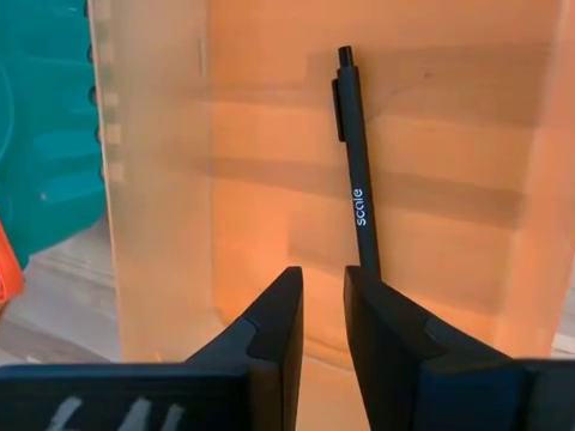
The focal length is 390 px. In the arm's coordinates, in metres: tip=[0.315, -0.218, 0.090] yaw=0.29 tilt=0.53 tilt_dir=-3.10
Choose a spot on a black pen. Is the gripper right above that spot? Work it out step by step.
Black pen: pixel (347, 99)
Going straight down, the gripper lands at: (409, 215)
Error right in the image ≈ -0.030 m
Error up in the image ≈ 0.055 m
Image right, in the arm's axes = (cos(yaw), sin(yaw)) = (cos(0.29), sin(0.29)) = (0.958, 0.286)
Image up, in the arm's axes = (-sin(yaw), cos(yaw)) = (-0.286, 0.958)
Move = error right · image right + error up · image up = -0.030 · (0.958, 0.286) + 0.055 · (-0.286, 0.958) = (-0.044, 0.044) m
New position = tip + move = (0.315, -0.218) + (-0.044, 0.044) = (0.271, -0.174) m
Length of the move = √((-0.044)² + 0.044²) = 0.062 m
Lined up (within 0.02 m)? 0.062 ≥ 0.02, so no
